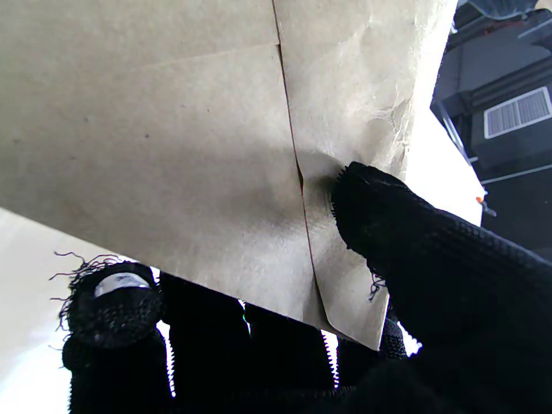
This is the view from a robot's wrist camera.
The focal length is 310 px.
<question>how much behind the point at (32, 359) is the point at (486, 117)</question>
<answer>around 2.85 m</answer>
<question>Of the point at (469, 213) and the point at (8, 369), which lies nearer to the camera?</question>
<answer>the point at (8, 369)</answer>
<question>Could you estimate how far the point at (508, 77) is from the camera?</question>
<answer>around 3.27 m</answer>
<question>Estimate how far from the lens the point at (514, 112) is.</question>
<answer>around 3.08 m</answer>
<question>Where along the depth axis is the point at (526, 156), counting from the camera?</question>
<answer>around 2.95 m</answer>
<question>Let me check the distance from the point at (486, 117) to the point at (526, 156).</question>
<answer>around 0.57 m</answer>
